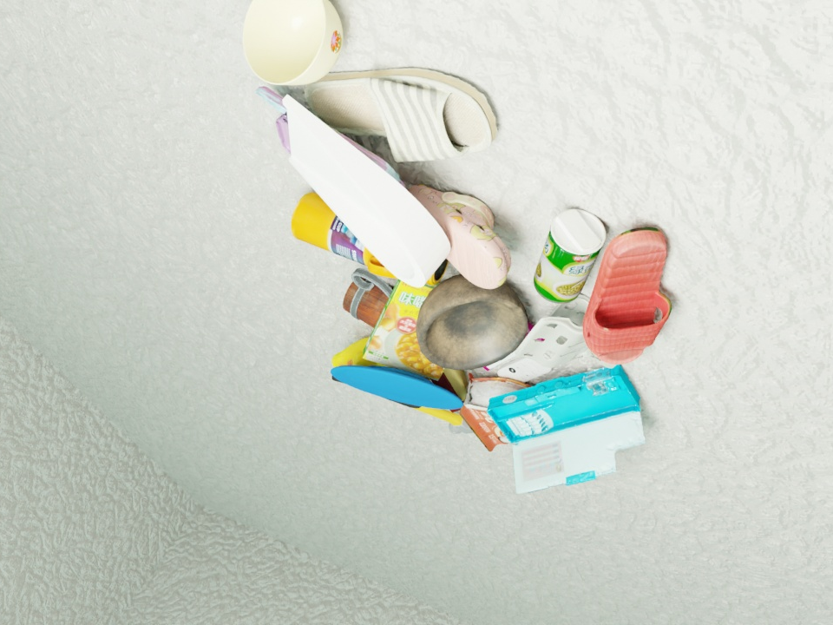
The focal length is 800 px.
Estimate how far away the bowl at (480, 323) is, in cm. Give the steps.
Edges: (416, 323), (530, 323)
True span ≈ 16.5 cm
Span in pixels = 530 − 416 = 114 px
Depth = focal length × true span / span in pixels = 800 × 16.5 / 114 = 115.8 cm
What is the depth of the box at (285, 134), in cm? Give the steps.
Edges: (256, 90), (402, 182)
True span ≈ 22.4 cm
Span in pixels = √((402 − 256)² + (182 − 90)²) = 173 px
Depth = focal length × true span / span in pixels = 800 × 22.4 / 173 = 103.6 cm
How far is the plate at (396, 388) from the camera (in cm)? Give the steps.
Edges: (332, 368), (460, 408)
True span ≈ 22.2 cm
Span in pixels = √((460 − 332)² + (408 − 368)²) = 134 px
Depth = focal length × true span / span in pixels = 800 × 22.2 / 134 = 132.5 cm
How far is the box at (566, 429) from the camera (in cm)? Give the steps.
Edges: (502, 433), (636, 390)
True span ≈ 22.0 cm
Span in pixels = √((636 − 502)² + (433 − 390)²) = 141 px
Depth = focal length × true span / span in pixels = 800 × 22.0 / 141 = 124.8 cm
